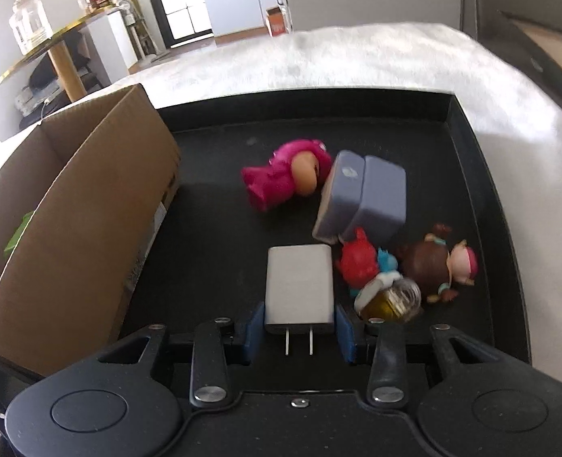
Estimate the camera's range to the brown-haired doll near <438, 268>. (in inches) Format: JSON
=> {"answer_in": 5.3}
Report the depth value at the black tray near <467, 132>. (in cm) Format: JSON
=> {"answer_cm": 19.0}
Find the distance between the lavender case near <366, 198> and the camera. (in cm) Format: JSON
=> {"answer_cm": 15.2}
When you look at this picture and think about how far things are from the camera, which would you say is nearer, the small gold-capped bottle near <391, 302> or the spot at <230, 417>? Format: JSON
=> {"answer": "spot at <230, 417>"}
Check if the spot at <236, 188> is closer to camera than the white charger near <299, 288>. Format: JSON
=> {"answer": false}
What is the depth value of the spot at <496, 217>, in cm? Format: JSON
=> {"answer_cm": 14.5}
